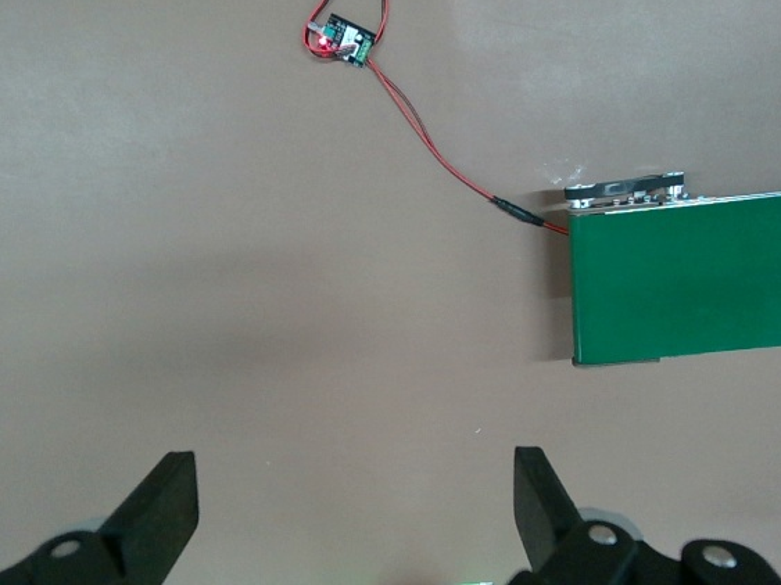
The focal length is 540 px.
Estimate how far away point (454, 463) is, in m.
0.627
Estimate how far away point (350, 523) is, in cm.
64.7
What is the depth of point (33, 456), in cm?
63.8
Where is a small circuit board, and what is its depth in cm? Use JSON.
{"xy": [343, 36], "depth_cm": 52.5}
